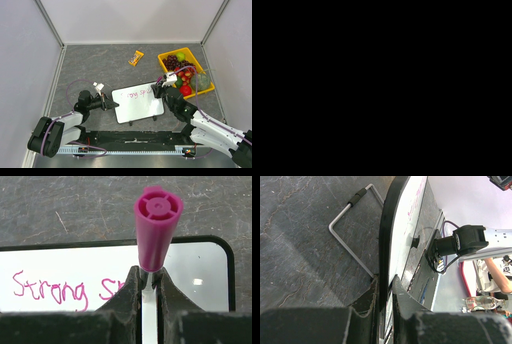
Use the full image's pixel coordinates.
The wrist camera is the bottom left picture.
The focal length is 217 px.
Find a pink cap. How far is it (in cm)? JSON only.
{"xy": [156, 231], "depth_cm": 6.1}
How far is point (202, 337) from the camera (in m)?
0.032
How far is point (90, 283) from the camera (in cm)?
22.2
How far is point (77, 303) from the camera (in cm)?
23.1
